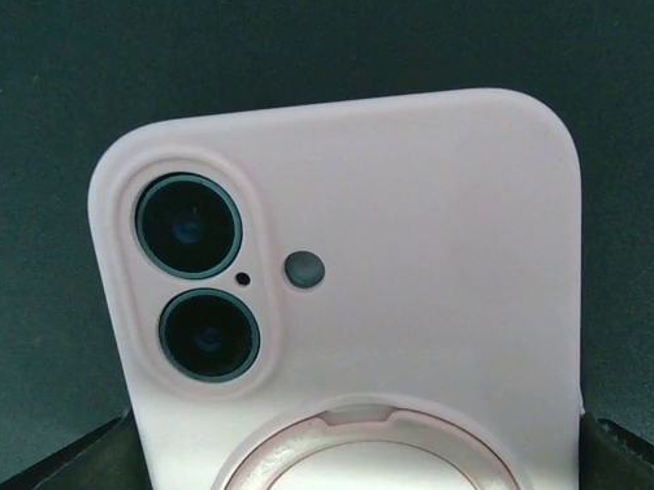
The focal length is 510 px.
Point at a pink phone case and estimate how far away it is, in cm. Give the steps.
Pixel: (356, 251)
Edge pixels: (115, 339), (581, 331)
Size in pixels = sqrt((581 - 115)^2 + (339 - 331)^2) = 466 px
True size: about 7.5 cm
Distance from the camera = focal length * true size / size in pixels = 510 * 7.5 / 466 = 8.2 cm
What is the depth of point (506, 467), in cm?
8.4
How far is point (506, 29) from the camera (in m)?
0.08
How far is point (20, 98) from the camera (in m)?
0.08
